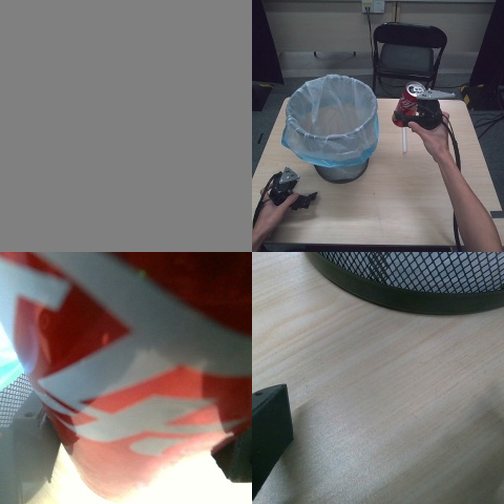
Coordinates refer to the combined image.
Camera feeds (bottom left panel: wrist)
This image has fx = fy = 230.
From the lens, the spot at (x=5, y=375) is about 13.5 cm away.
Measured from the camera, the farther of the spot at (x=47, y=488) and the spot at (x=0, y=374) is the spot at (x=47, y=488).
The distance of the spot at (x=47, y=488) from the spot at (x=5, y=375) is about 19.2 cm.
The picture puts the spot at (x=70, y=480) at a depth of 27.7 cm.
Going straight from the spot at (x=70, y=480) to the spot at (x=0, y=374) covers 19.4 cm.
